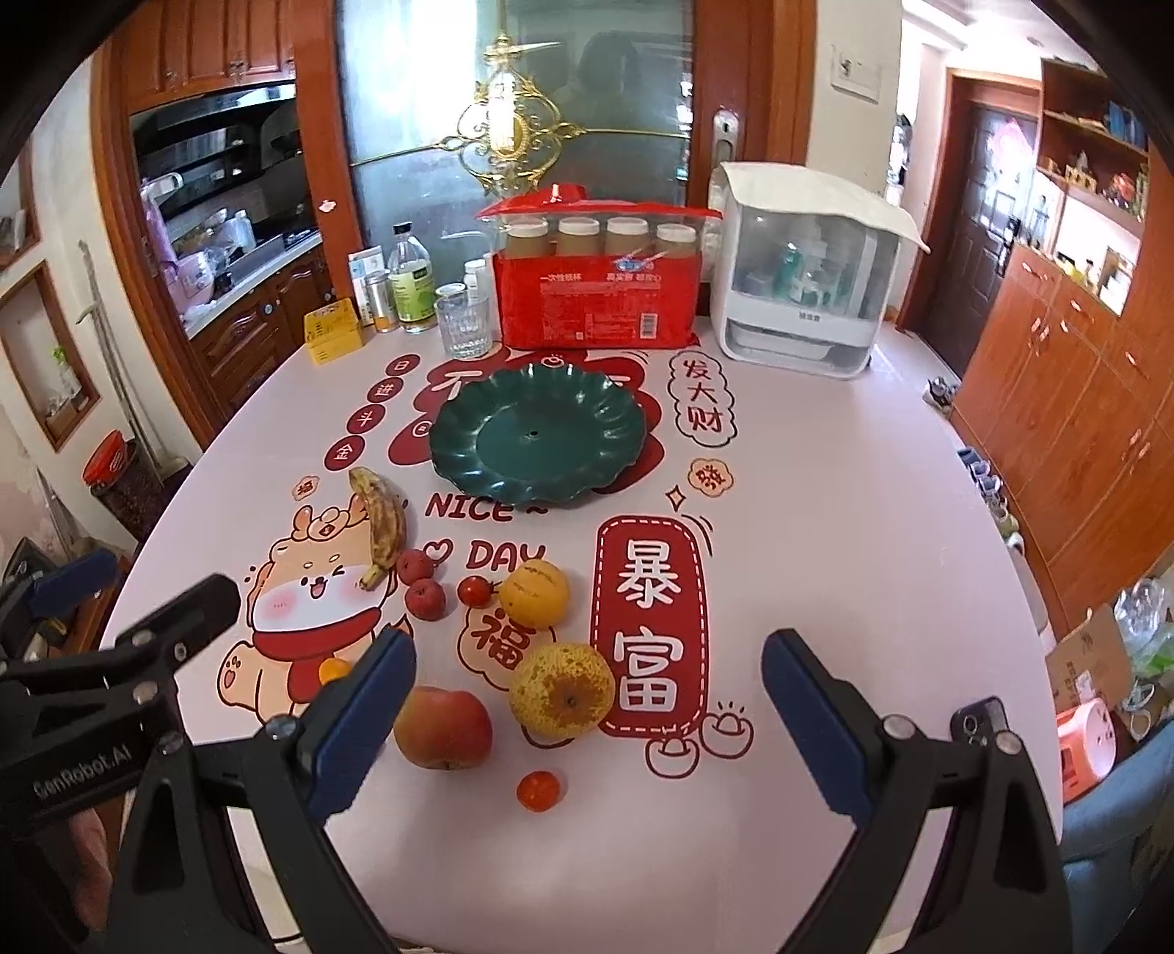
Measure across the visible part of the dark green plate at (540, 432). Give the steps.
Real span ≈ 24.3 cm
Edges: (429, 437), (645, 429)
Span in the image = √((645 - 429)² + (437 - 429)²) = 216 px
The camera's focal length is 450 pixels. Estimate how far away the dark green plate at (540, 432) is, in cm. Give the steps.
Distance from the camera = focal length × real span / span in the image = 450 × 24.3 / 216 = 50.6 cm
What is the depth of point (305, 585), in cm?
37.7
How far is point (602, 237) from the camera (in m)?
0.529
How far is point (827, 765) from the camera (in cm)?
7.4
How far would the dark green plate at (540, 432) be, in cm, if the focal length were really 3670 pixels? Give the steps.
Distance from the camera = focal length × real span / span in the image = 3670 × 24.3 / 216 = 412.9 cm
